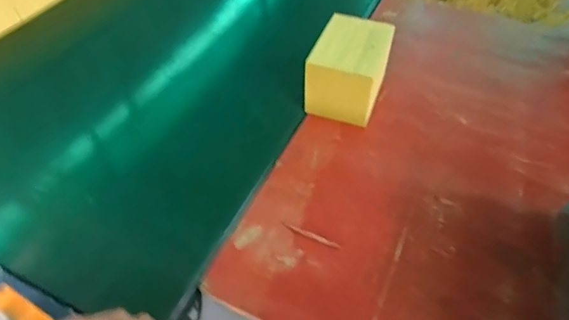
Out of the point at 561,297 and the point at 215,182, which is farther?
the point at 215,182

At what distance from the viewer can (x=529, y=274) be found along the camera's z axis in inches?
22.20

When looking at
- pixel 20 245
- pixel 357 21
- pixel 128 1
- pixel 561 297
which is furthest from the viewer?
pixel 128 1

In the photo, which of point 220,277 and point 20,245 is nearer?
point 220,277

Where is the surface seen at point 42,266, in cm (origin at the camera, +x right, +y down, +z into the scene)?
(-37.8, 16.7, 63.5)

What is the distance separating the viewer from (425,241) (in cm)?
59.5

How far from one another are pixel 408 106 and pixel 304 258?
369 millimetres

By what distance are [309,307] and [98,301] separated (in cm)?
35.9

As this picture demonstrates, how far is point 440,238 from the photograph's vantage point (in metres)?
0.602

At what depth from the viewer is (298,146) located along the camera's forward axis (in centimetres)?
70.0

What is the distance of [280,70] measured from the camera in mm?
1039

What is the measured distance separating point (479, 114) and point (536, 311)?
1.181 ft

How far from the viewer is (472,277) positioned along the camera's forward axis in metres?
0.565

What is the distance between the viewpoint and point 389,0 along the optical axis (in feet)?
3.221

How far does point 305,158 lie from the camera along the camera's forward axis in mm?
693

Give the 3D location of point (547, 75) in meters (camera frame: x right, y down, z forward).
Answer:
(0.566, -0.183, 0.901)

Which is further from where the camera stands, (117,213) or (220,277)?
(117,213)

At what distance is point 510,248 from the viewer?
0.589 metres

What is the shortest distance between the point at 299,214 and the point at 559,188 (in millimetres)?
432

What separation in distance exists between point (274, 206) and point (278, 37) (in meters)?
0.597

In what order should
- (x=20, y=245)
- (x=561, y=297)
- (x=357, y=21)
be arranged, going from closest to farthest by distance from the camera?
(x=561, y=297)
(x=20, y=245)
(x=357, y=21)

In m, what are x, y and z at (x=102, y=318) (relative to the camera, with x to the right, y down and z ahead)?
(-0.178, 0.155, 0.398)

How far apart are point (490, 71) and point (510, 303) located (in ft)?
1.856
